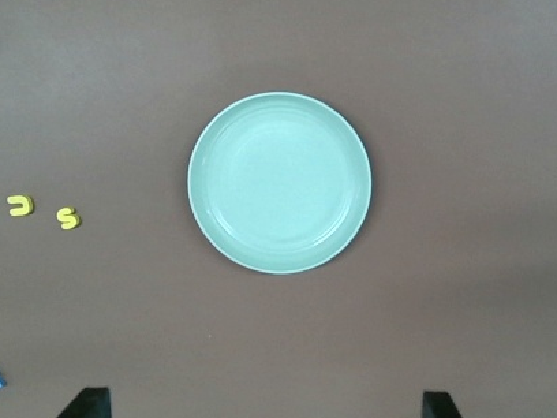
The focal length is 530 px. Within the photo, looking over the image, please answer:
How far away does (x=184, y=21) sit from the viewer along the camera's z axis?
57.6cm

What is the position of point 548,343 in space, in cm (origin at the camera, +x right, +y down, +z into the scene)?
(32.3, 16.1, 61.2)

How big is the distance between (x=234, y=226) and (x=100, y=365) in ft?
0.810

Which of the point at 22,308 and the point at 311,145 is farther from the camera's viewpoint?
the point at 22,308

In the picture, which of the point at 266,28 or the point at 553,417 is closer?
the point at 266,28

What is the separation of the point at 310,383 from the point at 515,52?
0.447 m

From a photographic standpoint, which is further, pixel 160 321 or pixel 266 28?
pixel 160 321

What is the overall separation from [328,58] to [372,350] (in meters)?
0.343

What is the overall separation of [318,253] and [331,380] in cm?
16.5

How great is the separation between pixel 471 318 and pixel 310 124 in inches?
11.68

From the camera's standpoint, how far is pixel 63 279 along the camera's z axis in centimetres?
64.0

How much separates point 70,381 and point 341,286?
0.358 m

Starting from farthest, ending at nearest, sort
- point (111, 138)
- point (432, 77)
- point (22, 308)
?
point (22, 308) > point (111, 138) > point (432, 77)

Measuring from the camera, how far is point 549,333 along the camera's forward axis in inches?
23.99

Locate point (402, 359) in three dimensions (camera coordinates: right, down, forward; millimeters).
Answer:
(149, 182, 628)

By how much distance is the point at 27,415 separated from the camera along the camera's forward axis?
0.678 m

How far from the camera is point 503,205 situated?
0.586m

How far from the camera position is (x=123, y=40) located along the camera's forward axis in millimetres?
584

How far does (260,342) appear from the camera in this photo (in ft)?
2.090

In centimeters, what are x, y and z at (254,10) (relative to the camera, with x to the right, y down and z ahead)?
(-2.5, -21.3, 56.8)

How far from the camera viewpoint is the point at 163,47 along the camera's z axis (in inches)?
22.93

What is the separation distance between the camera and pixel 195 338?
2.107ft

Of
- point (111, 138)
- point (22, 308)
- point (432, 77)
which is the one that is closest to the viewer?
point (432, 77)
